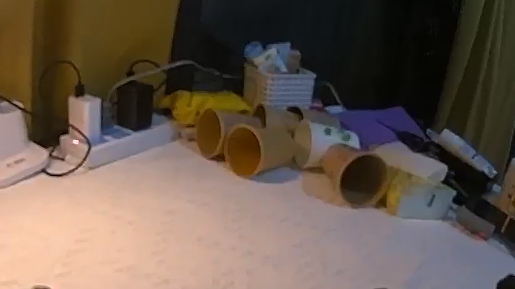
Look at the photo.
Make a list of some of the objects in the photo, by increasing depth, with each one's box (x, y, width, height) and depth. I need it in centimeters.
- brown paper cup: [321, 144, 66, 63]; 48.0 cm
- white charger: [68, 94, 34, 50]; 48.1 cm
- white power strip: [60, 115, 119, 54]; 51.2 cm
- brown paper cup: [225, 124, 69, 54]; 51.8 cm
- black power adapter: [115, 80, 40, 51]; 53.7 cm
- brown paper cup: [196, 108, 63, 51]; 55.4 cm
- brown paper cup: [253, 104, 46, 28]; 55.9 cm
- white plastic basket: [244, 64, 72, 44]; 60.0 cm

